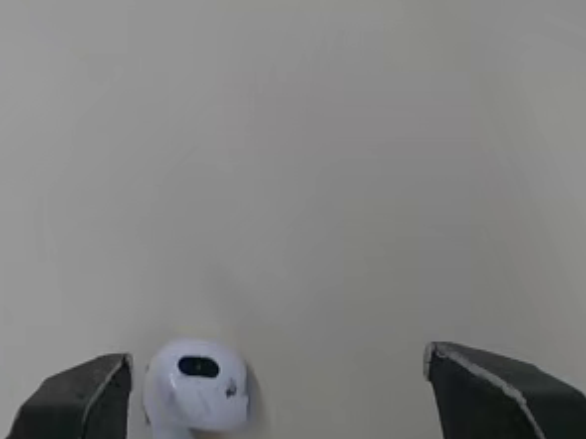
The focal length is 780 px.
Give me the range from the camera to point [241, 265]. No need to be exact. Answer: Point [241, 265] sits about 12 centimetres away.
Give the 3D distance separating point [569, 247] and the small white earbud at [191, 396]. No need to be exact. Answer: Just about 7 centimetres.
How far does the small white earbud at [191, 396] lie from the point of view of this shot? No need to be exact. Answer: I'd estimate 11 centimetres.
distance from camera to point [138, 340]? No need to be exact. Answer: The depth is 12 centimetres.
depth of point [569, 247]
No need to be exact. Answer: About 13 centimetres from the camera.
